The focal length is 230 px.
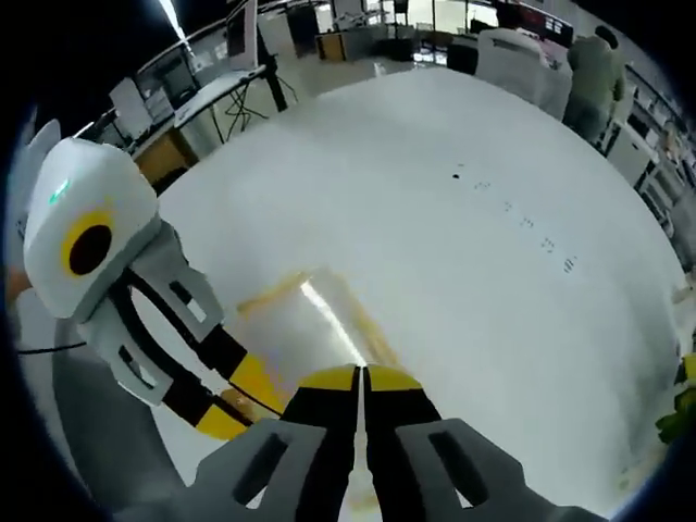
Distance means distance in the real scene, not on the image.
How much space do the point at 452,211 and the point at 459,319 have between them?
0.461 feet

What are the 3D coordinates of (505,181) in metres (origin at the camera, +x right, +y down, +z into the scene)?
(0.236, -0.134, 0.293)

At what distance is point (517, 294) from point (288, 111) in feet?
2.152

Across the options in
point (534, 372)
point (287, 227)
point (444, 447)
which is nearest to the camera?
point (444, 447)

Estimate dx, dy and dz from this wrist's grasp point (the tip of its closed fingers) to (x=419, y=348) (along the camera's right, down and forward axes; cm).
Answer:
(4.9, 2.5, 7.7)

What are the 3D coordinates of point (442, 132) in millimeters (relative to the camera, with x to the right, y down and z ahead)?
(165, -256, 369)

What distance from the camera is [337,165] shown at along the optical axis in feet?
1.135

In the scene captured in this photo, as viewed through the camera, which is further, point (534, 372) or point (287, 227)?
point (287, 227)

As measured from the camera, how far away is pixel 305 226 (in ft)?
0.960

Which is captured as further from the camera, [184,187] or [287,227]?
[184,187]

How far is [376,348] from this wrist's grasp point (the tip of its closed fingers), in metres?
0.087

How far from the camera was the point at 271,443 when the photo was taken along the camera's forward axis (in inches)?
1.85

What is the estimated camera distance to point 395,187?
0.306m

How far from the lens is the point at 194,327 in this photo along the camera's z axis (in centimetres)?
9.9

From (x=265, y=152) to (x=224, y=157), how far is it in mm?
136

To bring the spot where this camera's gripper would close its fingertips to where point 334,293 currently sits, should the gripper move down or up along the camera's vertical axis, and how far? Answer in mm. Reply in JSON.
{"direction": "up", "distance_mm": 25}

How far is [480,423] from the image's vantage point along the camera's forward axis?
6.22 inches

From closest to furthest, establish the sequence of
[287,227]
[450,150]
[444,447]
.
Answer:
1. [444,447]
2. [287,227]
3. [450,150]

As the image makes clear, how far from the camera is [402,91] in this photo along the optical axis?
19.40 inches

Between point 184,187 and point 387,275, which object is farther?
point 184,187

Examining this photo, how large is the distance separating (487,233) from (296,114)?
0.525 meters

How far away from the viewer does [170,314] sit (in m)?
0.093

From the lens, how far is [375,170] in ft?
1.080

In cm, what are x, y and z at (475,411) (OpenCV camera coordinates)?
(11.4, 14.0, 16.5)

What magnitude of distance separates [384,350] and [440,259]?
11.7cm

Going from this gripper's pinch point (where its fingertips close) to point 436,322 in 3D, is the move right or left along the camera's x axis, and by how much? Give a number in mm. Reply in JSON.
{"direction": "right", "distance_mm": 68}

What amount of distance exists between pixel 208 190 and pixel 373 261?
37.6cm
